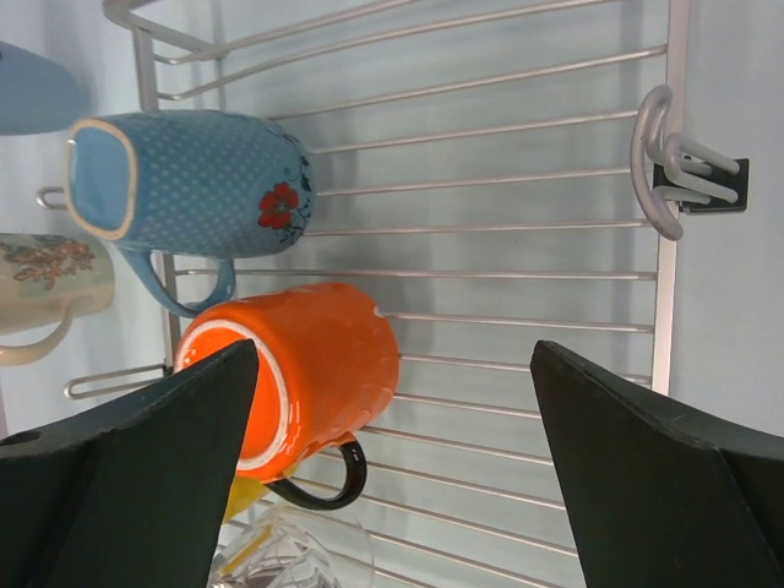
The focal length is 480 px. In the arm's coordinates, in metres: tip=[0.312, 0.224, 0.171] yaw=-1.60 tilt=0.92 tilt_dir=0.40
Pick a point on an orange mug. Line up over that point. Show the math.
Orange mug: pixel (322, 337)
Spot straight below the gripper: (519, 305)
Error right in the image: about -0.065 m
Error up in the image: about -0.008 m
Image right, in the arm's axes = (cos(yaw), sin(yaw)) = (cos(-1.60), sin(-1.60)) = (-0.029, -1.000)
Image up, in the arm's axes = (-sin(yaw), cos(yaw)) = (1.000, -0.029)
Move = error right * image right + error up * image up = -0.065 * (-0.029, -1.000) + (-0.008) * (1.000, -0.029) = (-0.006, 0.065) m
New position = tip + move = (0.312, 0.224) + (-0.006, 0.065) = (0.306, 0.289) m
Length of the move = sqrt((-0.006)^2 + 0.065^2) = 0.065 m
Lined up before the move (within 0.02 m)? 0.065 >= 0.02, so no
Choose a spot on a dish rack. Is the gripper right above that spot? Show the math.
Dish rack: pixel (467, 129)
Spot straight below the gripper: (519, 305)
Error right in the image: about -0.030 m
Error up in the image: about 0.103 m
Image right, in the arm's axes = (cos(yaw), sin(yaw)) = (cos(-1.60), sin(-1.60)) = (-0.029, -1.000)
Image up, in the arm's axes = (-sin(yaw), cos(yaw)) = (1.000, -0.029)
Move = error right * image right + error up * image up = -0.030 * (-0.029, -1.000) + 0.103 * (1.000, -0.029) = (0.104, 0.027) m
New position = tip + move = (0.312, 0.224) + (0.104, 0.027) = (0.416, 0.251) m
Length of the move = sqrt(0.104^2 + 0.027^2) = 0.107 m
Lined up (within 0.02 m)? 0.107 >= 0.02, so no
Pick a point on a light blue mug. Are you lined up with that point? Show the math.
Light blue mug: pixel (213, 184)
Spot straight below the gripper: (519, 305)
Error right in the image: about -0.109 m
Error up in the image: about 0.064 m
Image right, in the arm's axes = (cos(yaw), sin(yaw)) = (cos(-1.60), sin(-1.60)) = (-0.029, -1.000)
Image up, in the arm's axes = (-sin(yaw), cos(yaw)) = (1.000, -0.029)
Move = error right * image right + error up * image up = -0.109 * (-0.029, -1.000) + 0.064 * (1.000, -0.029) = (0.067, 0.107) m
New position = tip + move = (0.312, 0.224) + (0.067, 0.107) = (0.379, 0.331) m
Length of the move = sqrt(0.067^2 + 0.107^2) = 0.126 m
Lined up (within 0.02 m)? 0.126 >= 0.02, so no
